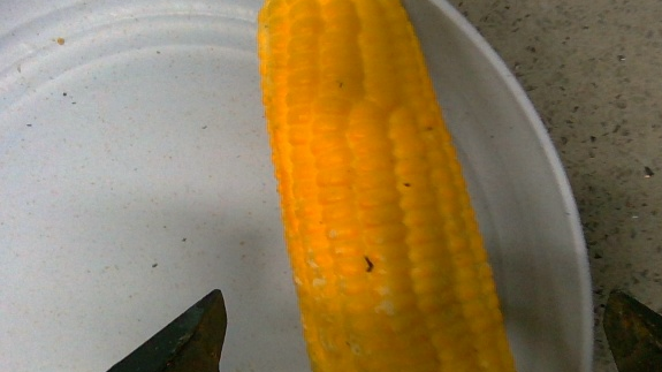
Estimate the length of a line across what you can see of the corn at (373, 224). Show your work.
Actual size ≈ 4.1 cm
Edges: (286, 243), (469, 204)
Apparent size = √((469 - 286)² + (243 - 204)²) = 187 px
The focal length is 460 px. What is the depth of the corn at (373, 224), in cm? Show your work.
Depth = focal length × actual size / apparent size = 460 × 4.1 / 187 = 10.1 cm
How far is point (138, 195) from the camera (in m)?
0.13
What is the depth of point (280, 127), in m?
0.10
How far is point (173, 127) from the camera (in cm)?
13.5
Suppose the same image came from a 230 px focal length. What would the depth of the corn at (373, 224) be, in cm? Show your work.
Depth = focal length × actual size / apparent size = 230 × 4.1 / 187 = 5.0 cm
